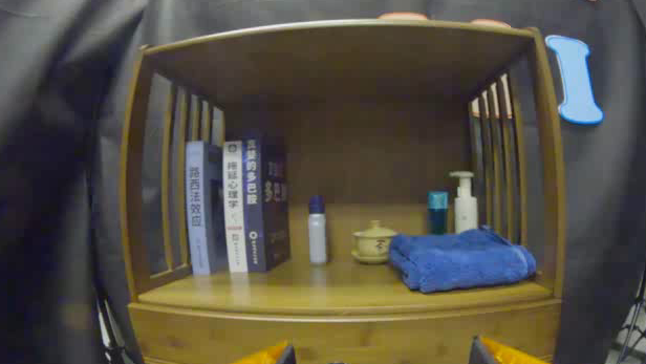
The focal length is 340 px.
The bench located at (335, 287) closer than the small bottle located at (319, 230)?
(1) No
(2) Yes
2
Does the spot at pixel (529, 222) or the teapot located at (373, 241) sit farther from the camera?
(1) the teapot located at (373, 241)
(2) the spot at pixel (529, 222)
1
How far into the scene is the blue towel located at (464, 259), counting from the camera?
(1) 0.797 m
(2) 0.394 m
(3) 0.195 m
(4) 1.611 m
2
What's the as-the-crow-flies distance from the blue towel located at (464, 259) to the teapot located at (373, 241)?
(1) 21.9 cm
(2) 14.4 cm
1
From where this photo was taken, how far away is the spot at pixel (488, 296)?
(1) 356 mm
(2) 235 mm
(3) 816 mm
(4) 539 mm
1
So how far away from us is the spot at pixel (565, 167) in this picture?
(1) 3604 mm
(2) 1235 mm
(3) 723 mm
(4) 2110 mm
3
